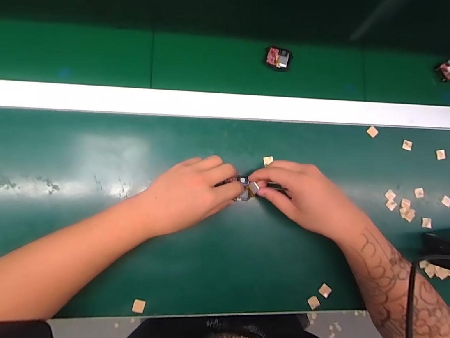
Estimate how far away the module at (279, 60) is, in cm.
39.6
